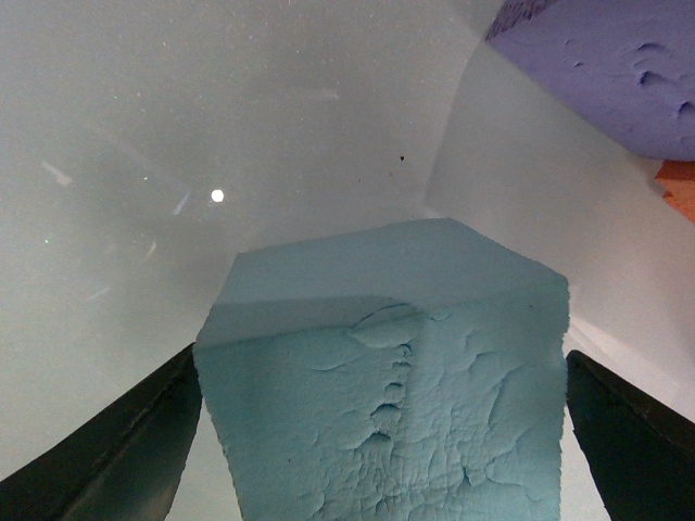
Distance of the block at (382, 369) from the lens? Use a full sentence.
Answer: The block at (382, 369) lies at roughly 7.2cm from the camera.
